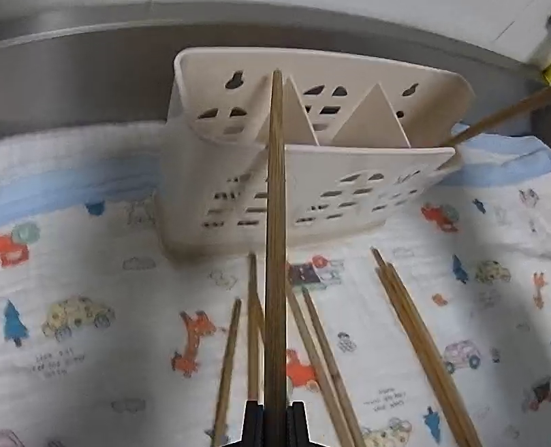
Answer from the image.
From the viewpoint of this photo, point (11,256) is 254 mm away.
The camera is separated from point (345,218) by 299 mm.
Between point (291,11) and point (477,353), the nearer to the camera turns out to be point (291,11).
